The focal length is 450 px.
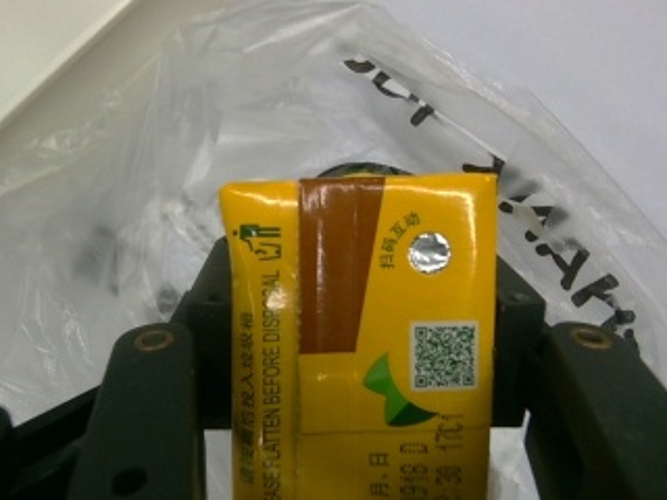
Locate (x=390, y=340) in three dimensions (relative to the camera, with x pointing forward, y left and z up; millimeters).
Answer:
(74, -9, -15)

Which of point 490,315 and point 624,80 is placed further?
point 624,80

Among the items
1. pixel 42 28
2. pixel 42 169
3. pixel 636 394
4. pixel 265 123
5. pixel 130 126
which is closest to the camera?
pixel 636 394

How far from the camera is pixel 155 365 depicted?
2.55 inches

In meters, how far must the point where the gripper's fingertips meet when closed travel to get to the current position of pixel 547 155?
0.13

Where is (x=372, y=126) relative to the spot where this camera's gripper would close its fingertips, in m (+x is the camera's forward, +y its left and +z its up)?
(0.136, -0.016, 0.074)

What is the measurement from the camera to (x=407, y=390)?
2.95 inches

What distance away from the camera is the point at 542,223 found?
0.21m

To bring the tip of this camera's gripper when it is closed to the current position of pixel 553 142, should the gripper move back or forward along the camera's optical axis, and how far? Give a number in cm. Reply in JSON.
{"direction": "forward", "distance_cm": 8.1}

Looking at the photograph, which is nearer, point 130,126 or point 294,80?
point 130,126

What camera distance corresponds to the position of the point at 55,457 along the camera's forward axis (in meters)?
0.06

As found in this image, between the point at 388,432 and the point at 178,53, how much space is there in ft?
0.58

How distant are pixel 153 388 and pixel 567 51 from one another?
281 millimetres

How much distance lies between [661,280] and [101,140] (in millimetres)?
251

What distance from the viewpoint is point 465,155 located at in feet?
0.75

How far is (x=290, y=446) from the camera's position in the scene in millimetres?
75

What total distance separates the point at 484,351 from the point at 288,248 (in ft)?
0.12

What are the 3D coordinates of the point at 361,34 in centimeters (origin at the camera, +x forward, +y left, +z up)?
(18.2, -1.1, 8.7)

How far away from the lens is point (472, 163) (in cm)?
22.9

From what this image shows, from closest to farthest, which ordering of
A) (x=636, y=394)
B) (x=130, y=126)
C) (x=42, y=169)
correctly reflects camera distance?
1. (x=636, y=394)
2. (x=42, y=169)
3. (x=130, y=126)

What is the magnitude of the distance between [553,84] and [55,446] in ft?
0.90

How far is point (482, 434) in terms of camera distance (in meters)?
0.08

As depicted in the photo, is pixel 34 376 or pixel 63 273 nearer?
pixel 34 376

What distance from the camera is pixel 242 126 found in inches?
8.99

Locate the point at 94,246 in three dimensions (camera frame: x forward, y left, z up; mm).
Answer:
(231, 124, 2)

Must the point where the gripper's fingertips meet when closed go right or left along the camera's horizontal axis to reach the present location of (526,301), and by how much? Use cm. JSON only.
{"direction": "right", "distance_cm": 2.8}
